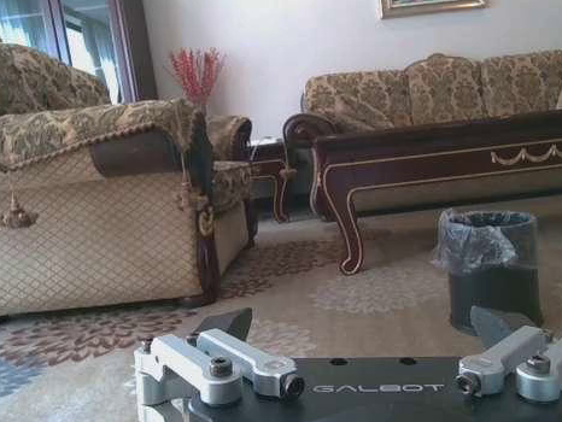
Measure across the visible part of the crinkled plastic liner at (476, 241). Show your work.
Physical size ≈ 22.1 cm
Endpoints: (438, 241), (534, 241)
Size in pixels = 534 - 438 = 96 px
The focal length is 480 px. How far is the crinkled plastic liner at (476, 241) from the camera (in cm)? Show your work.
Depth = focal length · physical size / size in pixels = 480 · 22.1 / 96 = 110.5 cm
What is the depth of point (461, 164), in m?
1.693
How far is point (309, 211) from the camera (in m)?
3.335
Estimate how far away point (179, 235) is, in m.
1.500
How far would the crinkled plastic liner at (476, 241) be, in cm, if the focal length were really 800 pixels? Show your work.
Depth = focal length · physical size / size in pixels = 800 · 22.1 / 96 = 184.2 cm
